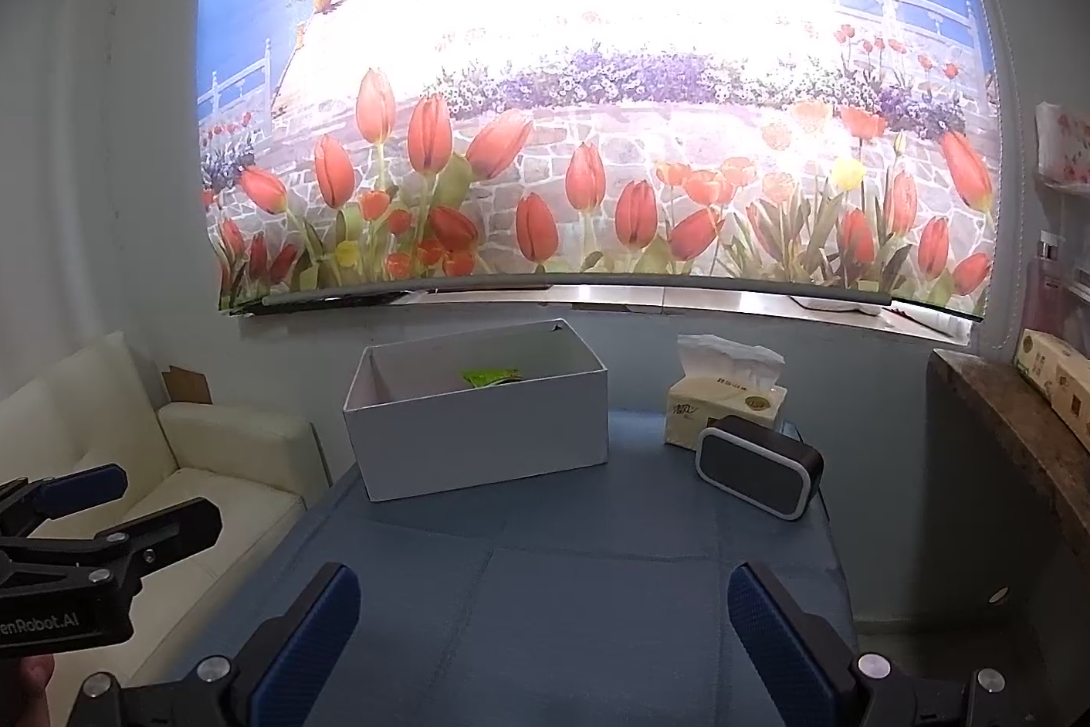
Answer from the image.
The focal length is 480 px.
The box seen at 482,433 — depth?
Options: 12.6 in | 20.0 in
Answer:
20.0 in
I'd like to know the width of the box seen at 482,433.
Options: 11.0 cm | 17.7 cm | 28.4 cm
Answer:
28.4 cm
